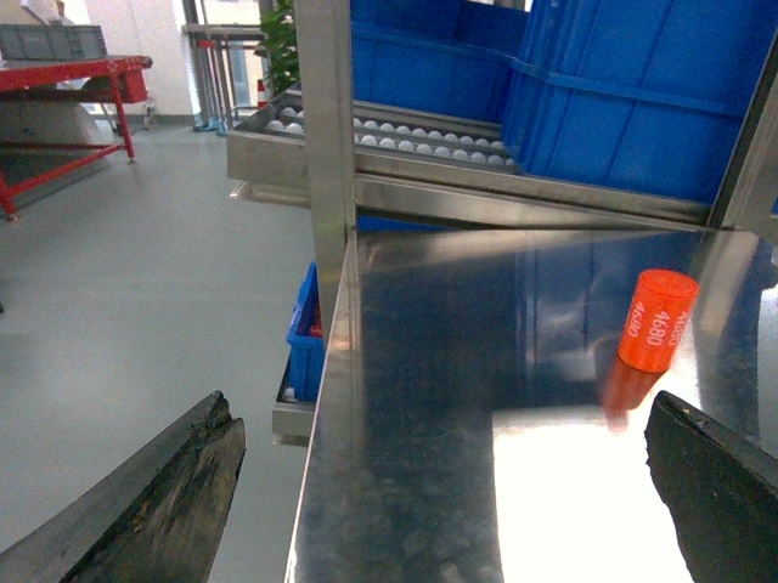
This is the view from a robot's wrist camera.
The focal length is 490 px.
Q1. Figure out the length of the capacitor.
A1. 9.5 cm

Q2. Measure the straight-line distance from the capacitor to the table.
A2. 21.7 cm

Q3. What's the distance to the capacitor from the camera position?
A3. 41.8 cm

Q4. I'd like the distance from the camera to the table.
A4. 47.4 cm

